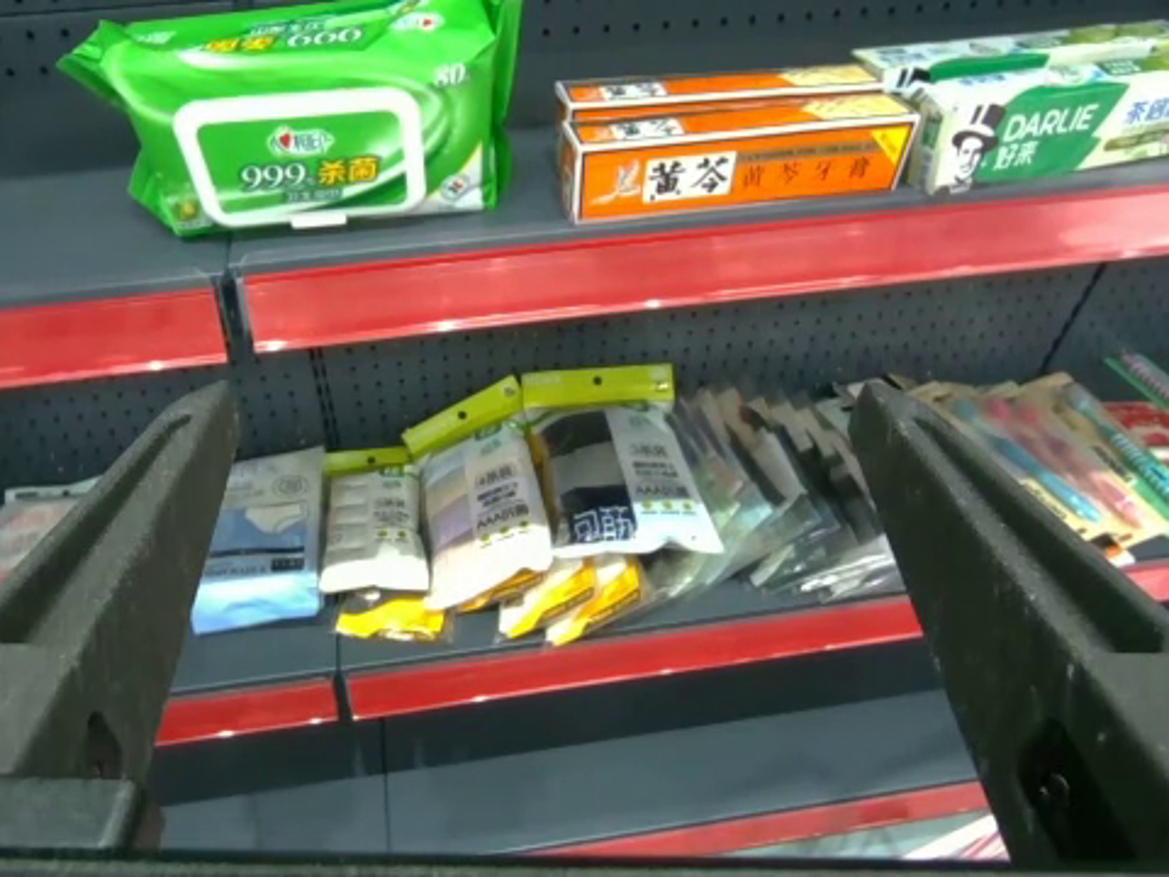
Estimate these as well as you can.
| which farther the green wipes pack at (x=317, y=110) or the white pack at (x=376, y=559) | the white pack |
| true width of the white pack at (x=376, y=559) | 8.6 cm |
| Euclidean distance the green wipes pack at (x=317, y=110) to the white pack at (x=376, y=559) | 44.6 cm |
